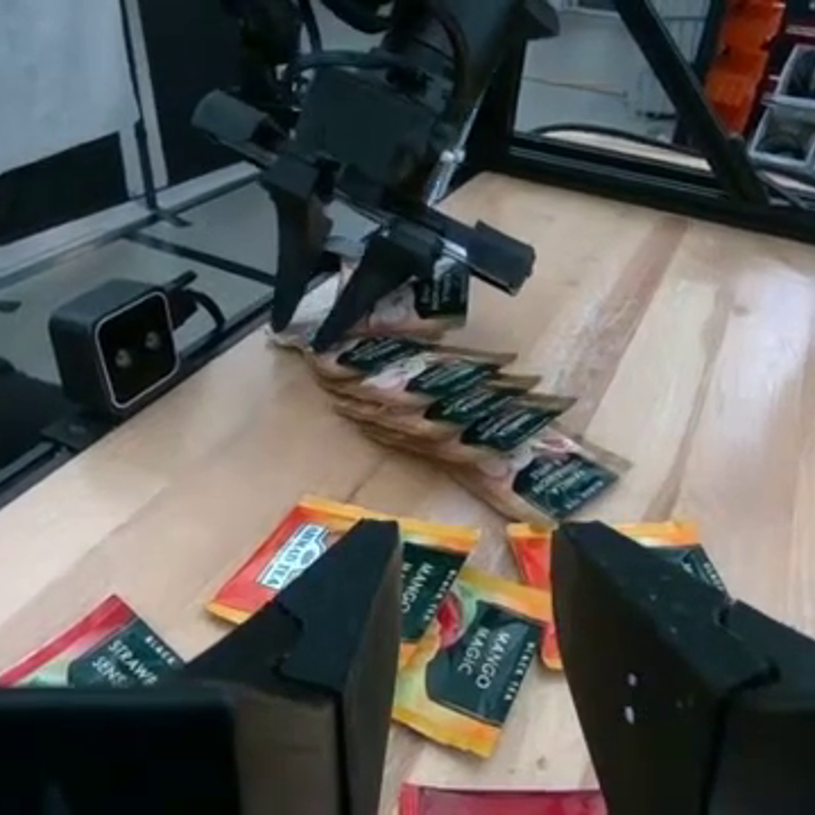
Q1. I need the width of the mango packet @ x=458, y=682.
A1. 3.3 cm

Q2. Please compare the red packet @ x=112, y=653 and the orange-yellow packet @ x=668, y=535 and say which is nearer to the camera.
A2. the red packet

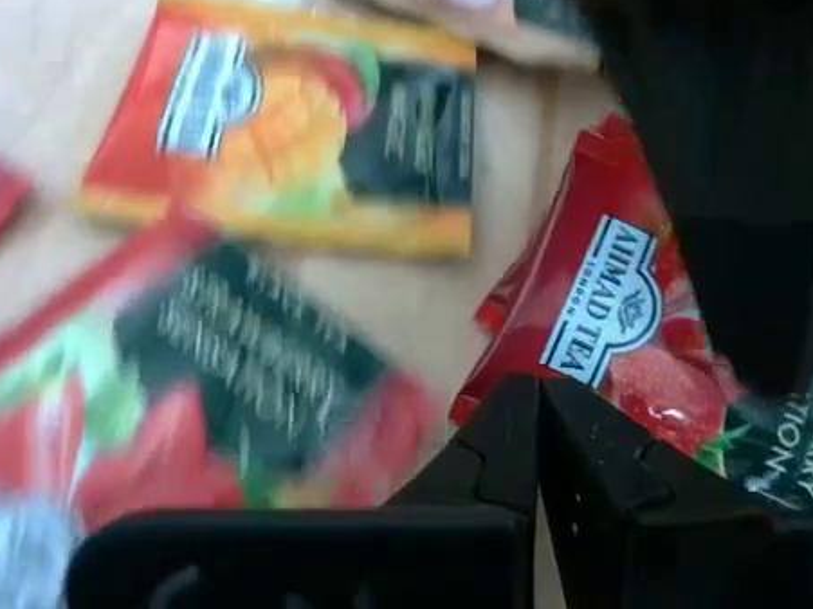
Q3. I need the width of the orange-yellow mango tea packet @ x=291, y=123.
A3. 6.7 cm

